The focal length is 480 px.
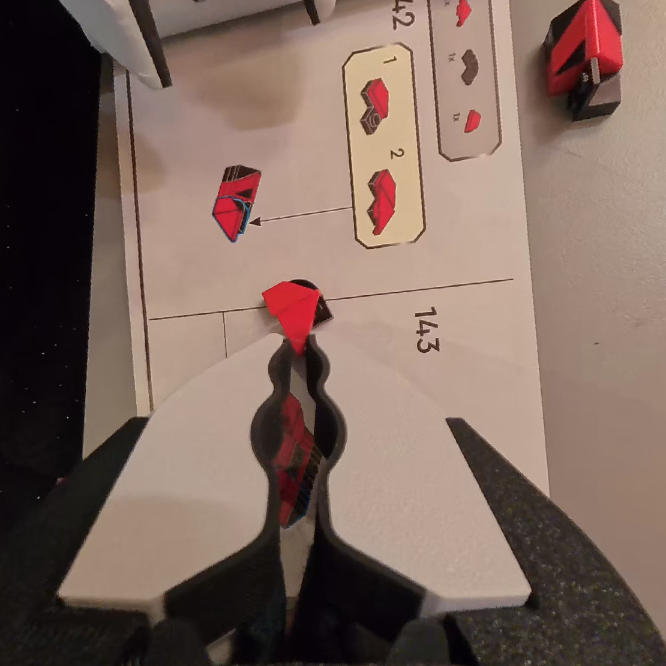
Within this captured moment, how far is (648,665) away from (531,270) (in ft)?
0.336

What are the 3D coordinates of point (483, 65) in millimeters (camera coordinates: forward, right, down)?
(148, 42, -75)

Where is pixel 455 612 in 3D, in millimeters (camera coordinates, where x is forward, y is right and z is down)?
(61, 16, 37)

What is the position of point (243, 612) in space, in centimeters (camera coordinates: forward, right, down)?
(6.9, -1.4, 4.3)

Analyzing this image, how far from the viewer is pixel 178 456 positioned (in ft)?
0.272

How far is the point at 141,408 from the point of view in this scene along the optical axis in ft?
0.520

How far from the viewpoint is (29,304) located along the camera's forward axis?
209 millimetres

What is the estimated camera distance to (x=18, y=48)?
19.0cm

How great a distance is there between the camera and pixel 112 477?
0.255 ft

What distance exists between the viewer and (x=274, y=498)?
7.6 centimetres

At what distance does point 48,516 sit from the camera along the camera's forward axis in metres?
0.070

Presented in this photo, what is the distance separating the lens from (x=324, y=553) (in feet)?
0.235

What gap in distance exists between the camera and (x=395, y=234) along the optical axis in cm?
14.9
